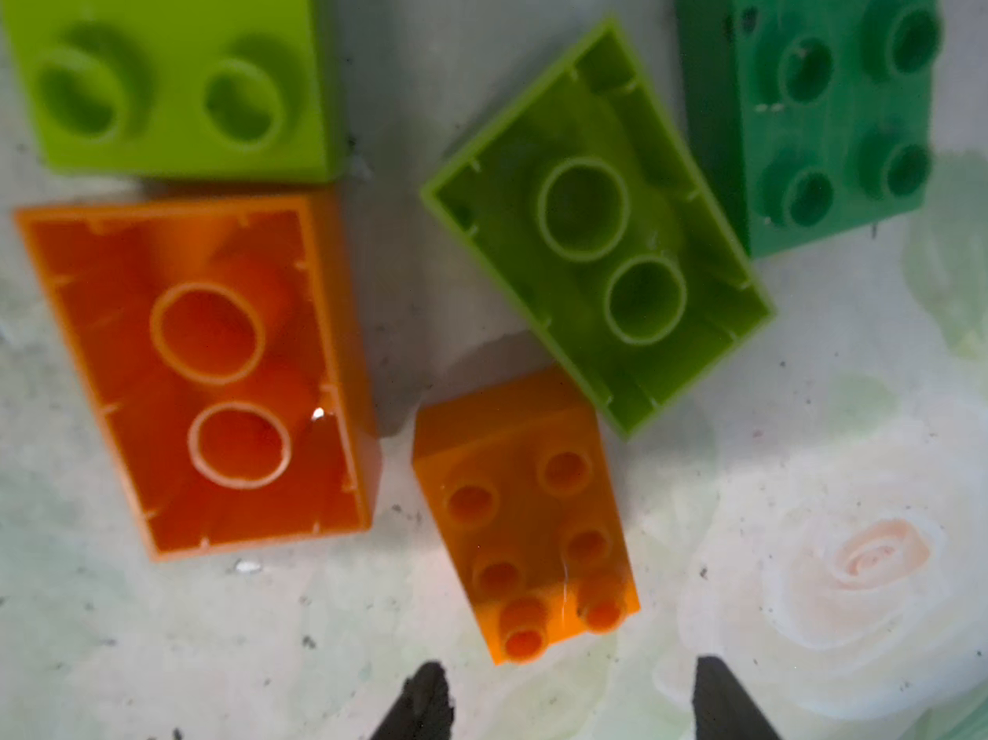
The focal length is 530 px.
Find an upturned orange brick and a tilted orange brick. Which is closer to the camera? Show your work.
Upturned orange brick: pixel (207, 373), depth ≈ 7.2 cm
Tilted orange brick: pixel (525, 514), depth ≈ 9.4 cm
Comparison: 7.2 < 9.4
Closer: upturned orange brick
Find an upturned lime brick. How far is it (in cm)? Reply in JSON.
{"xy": [596, 227], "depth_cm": 7.7}
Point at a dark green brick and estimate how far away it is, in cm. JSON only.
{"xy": [824, 55], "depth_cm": 7.3}
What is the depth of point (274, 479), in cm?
8.4
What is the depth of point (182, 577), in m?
0.11
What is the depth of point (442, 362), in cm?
10.1
